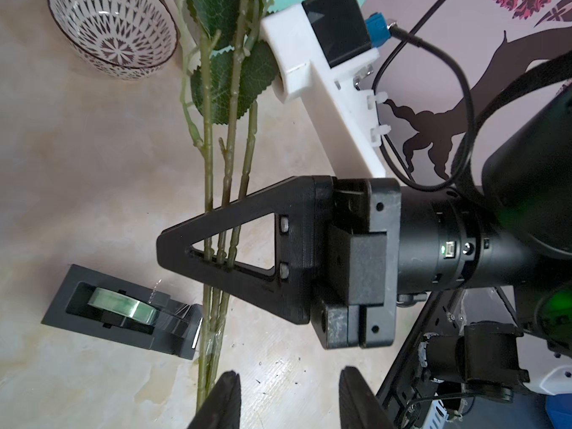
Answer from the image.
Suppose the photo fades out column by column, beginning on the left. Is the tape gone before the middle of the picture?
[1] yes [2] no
1
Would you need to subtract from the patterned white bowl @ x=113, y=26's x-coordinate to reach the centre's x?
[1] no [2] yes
1
